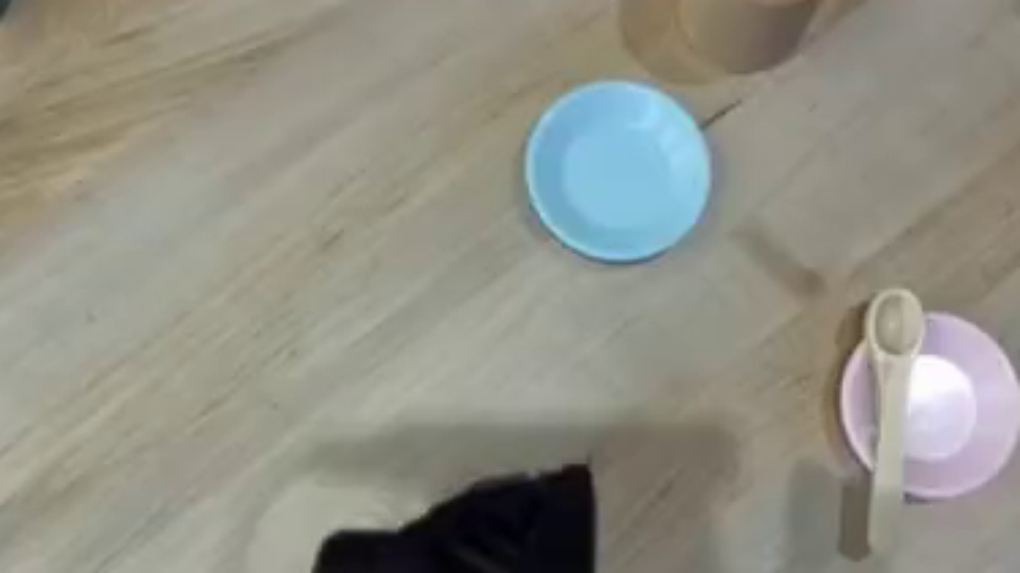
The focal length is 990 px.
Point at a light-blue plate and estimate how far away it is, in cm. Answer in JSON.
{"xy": [615, 145], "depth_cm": 43.1}
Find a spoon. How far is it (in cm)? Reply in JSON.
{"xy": [893, 312], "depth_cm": 42.3}
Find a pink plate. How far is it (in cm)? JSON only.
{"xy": [966, 399], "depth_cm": 42.9}
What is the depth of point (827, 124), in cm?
44.6
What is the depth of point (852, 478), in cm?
42.7
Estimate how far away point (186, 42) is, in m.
0.425
